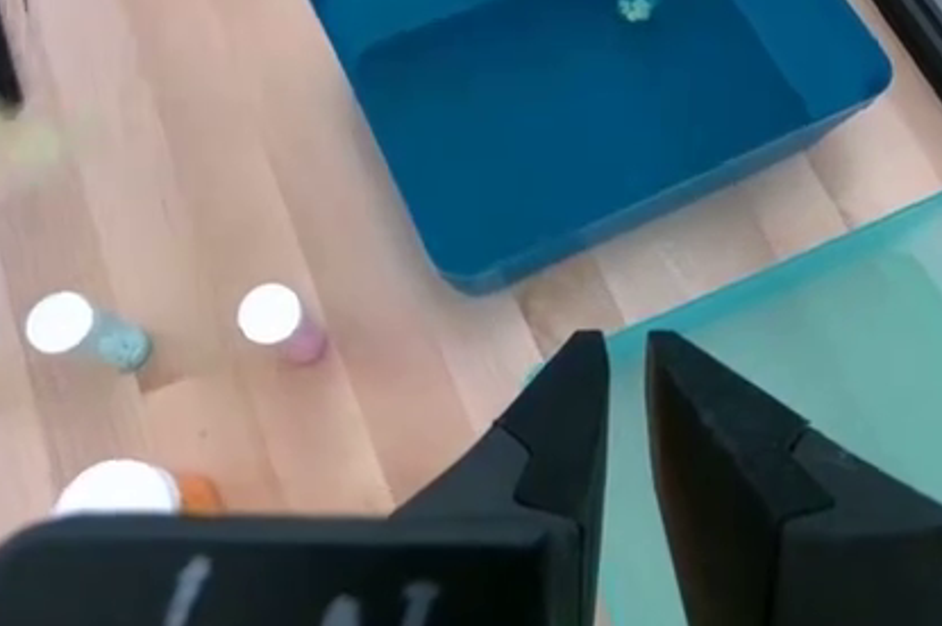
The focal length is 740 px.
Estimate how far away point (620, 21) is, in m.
0.451
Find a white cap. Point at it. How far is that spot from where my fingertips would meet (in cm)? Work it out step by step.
Where the fingertips would meet: pixel (623, 372), depth ≈ 10.9 cm
White cap: pixel (121, 486), depth ≈ 27.5 cm
Ahead = object depth - fingertip depth = 27.5 - 10.9 = 16.6 cm
Right of the fingertips ≈ -17.3 cm
Down from the fingertips ≈ 7.2 cm
Distance = √(ahead² + right² + down²) = √(16.6² + (-17.3)² + 7.2²) = 25.0 cm
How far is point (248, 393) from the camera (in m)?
0.353
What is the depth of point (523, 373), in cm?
36.9
